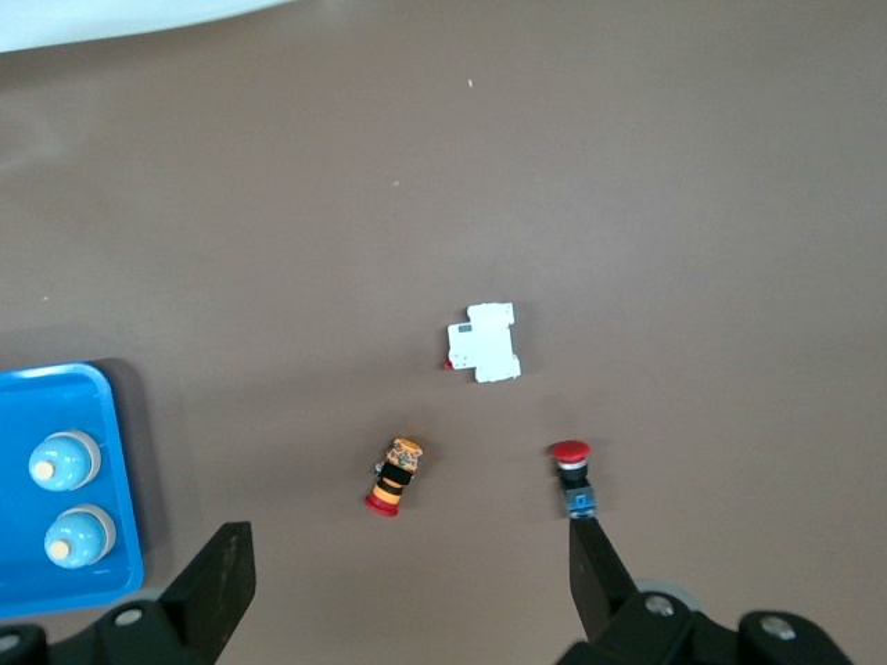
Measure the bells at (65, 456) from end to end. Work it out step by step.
True size ~ 6.2 cm
Edge pixels: (65, 431), (65, 491)
Size in the image = 491 - 431 = 60 px
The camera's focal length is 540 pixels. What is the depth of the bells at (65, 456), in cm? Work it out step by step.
Distance from the camera = focal length * true size / size in the image = 540 * 6.2 / 60 = 55.8 cm
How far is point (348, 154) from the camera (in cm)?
56.1
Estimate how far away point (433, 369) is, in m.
0.57
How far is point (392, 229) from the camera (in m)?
0.56
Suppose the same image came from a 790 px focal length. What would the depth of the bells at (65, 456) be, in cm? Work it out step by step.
Distance from the camera = focal length * true size / size in the image = 790 * 6.2 / 60 = 81.6 cm
